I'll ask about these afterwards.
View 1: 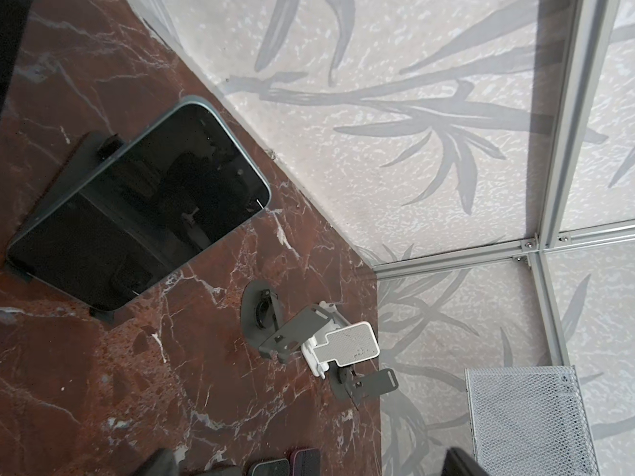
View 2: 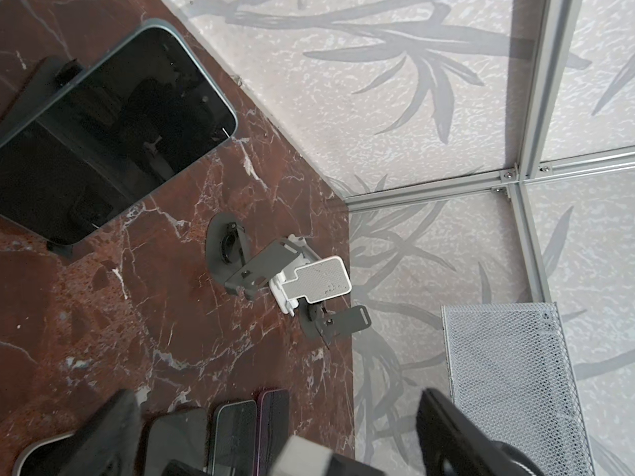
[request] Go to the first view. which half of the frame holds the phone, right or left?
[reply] left
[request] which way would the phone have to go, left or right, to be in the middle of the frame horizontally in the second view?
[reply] right
